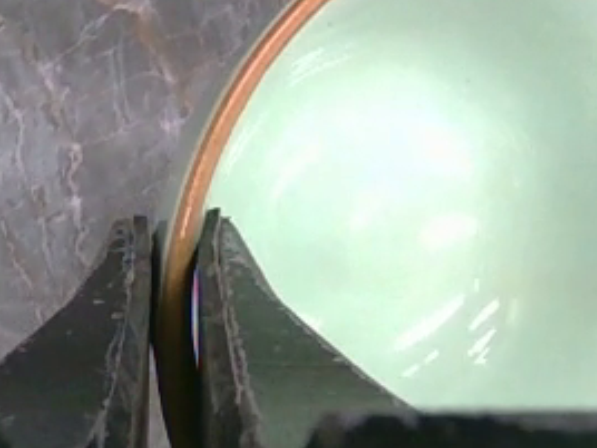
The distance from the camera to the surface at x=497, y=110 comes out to 7.5 inches.
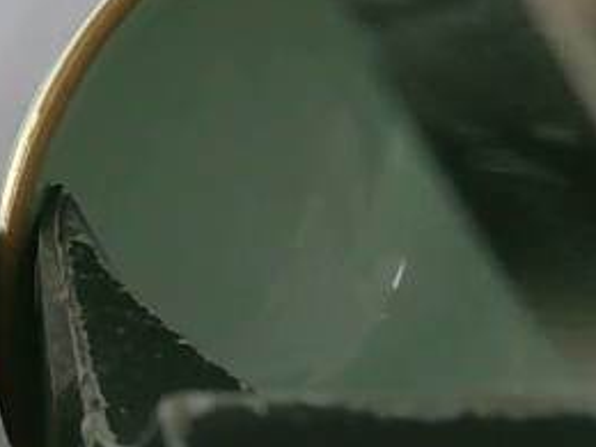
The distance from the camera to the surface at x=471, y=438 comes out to 1.5 inches.
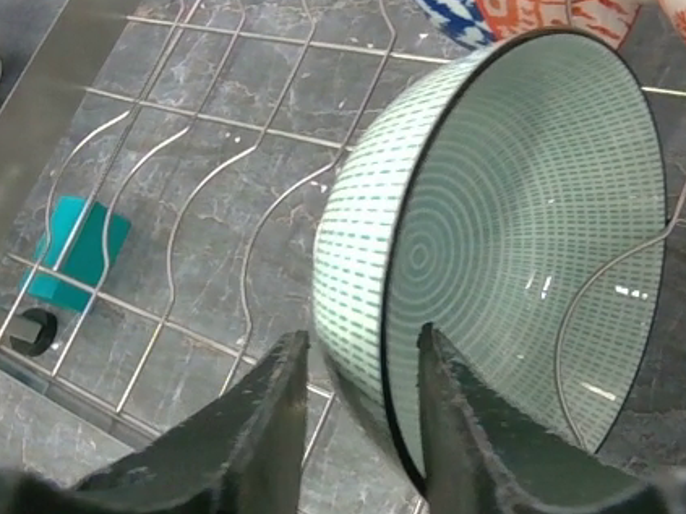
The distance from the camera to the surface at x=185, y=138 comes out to 14.2 inches.
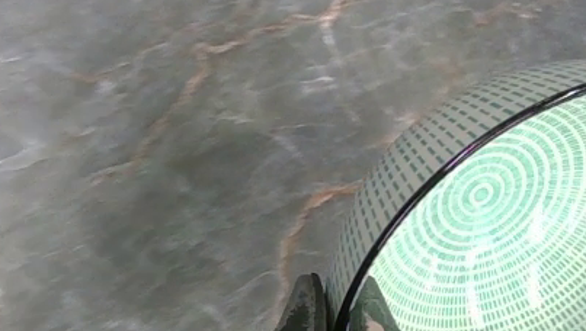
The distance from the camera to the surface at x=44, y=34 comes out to 8.1 inches.
